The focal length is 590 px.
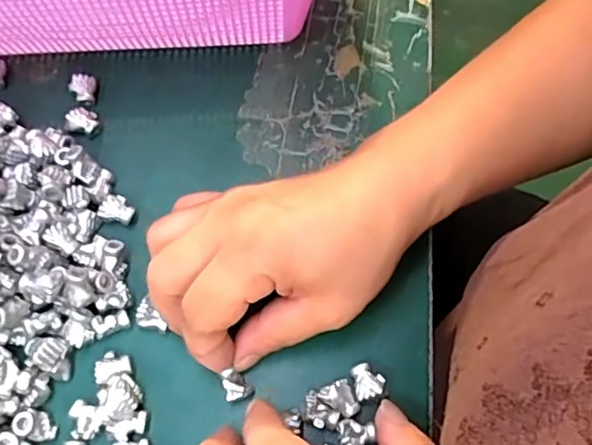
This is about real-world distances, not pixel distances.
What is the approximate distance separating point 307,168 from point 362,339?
0.313 feet

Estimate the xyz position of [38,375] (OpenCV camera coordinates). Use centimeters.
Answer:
(-11.6, 6.9, 26.6)

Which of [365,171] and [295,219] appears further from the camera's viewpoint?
[365,171]

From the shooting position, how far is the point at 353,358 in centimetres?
27.8

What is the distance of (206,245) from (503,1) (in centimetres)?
133.6

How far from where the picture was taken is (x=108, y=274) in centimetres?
28.1

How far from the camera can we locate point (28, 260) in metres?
0.267

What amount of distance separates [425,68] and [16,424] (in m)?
0.274

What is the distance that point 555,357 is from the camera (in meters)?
0.177

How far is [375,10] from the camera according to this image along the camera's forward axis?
1.158 ft

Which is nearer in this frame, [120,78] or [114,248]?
[114,248]

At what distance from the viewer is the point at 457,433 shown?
20.3 centimetres

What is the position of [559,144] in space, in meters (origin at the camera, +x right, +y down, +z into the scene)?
(0.126, -0.037, 0.282)

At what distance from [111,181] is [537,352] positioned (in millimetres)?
220

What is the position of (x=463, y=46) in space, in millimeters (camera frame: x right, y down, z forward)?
(349, -368, 1234)

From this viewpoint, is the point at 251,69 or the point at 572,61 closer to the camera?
the point at 572,61

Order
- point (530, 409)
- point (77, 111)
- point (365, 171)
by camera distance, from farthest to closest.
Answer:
point (77, 111) → point (365, 171) → point (530, 409)

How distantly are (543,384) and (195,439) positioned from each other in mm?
155

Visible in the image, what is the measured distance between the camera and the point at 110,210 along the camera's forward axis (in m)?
0.296

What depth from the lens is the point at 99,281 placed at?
0.278 meters

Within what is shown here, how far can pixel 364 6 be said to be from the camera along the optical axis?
353 mm

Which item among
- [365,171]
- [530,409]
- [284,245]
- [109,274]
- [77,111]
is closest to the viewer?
[530,409]

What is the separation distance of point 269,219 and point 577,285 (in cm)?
11.0
